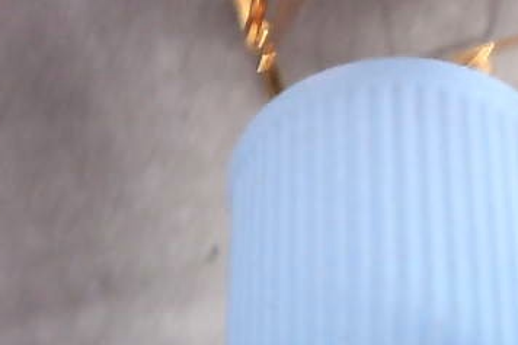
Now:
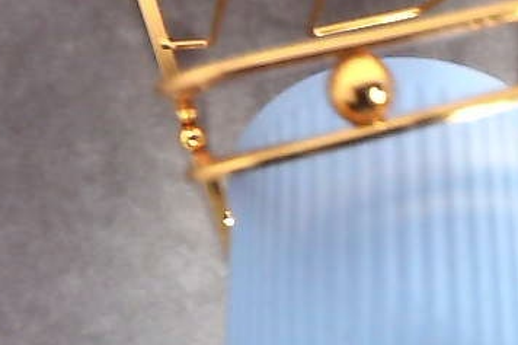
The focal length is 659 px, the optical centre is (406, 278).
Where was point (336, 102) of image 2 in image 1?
moved
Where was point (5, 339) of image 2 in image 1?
[95, 227]
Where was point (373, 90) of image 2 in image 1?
out of view
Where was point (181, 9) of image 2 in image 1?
out of view
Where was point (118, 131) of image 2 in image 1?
[190, 35]
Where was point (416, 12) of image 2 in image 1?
out of view
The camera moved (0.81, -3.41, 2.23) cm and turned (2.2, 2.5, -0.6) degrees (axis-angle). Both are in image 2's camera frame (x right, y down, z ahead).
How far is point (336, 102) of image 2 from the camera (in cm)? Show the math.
Match in image 1: it moved, so can't triangulate
Depth by eye ≈ 9.8 cm
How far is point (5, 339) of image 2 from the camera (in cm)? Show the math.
Match in image 1: (95, 227)
Lens distortion: small
Corrected for the turn = (95, 227) rotated by (-2.2, -2.5, 0.6) degrees = (60, 248)
Shift in y = 248 - 339 = -91 px
Pixels from centre = 248 - 278 = -30 px
Depth = (focal length * move down - pixels from centre * move ahead) / shift = (659 * (-3.41) - (-30) * 2.23) / (-91) = (-2247.19 - (-66.9)) / (-91) = -2180.29 / (-91) = 24.0 cm
